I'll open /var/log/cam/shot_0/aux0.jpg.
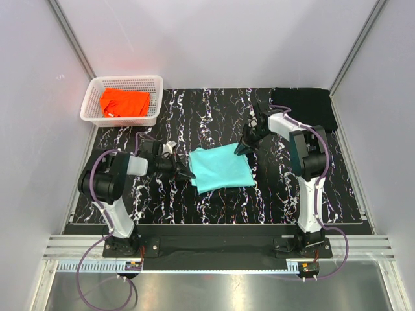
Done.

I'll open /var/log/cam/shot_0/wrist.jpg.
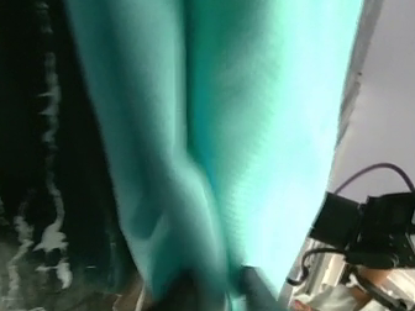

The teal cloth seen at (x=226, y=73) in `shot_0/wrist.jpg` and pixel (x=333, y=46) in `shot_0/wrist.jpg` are 8 cm apart.
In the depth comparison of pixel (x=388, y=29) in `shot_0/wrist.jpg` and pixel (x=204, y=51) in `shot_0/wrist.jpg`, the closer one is pixel (x=204, y=51) in `shot_0/wrist.jpg`.
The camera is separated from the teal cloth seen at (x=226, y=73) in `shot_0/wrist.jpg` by 12 cm.
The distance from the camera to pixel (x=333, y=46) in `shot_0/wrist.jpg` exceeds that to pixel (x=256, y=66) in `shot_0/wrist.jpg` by 6 cm.
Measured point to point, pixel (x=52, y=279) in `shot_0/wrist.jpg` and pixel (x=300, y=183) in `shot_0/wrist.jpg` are 9 cm apart.
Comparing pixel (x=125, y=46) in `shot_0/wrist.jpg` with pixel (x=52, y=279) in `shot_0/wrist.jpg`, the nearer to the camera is pixel (x=125, y=46) in `shot_0/wrist.jpg`.
